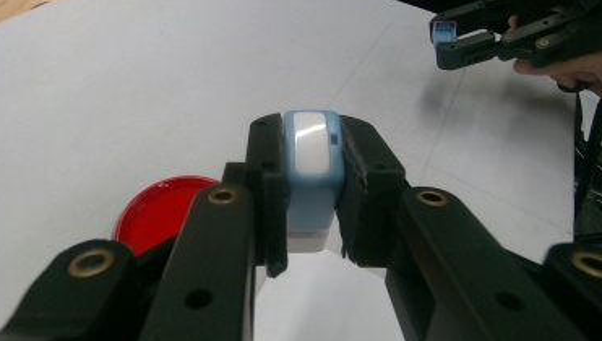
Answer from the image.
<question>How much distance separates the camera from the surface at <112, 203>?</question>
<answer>211 mm</answer>
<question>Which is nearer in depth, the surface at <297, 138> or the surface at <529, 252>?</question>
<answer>The surface at <297, 138></answer>
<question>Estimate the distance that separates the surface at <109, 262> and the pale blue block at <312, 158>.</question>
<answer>57 mm</answer>
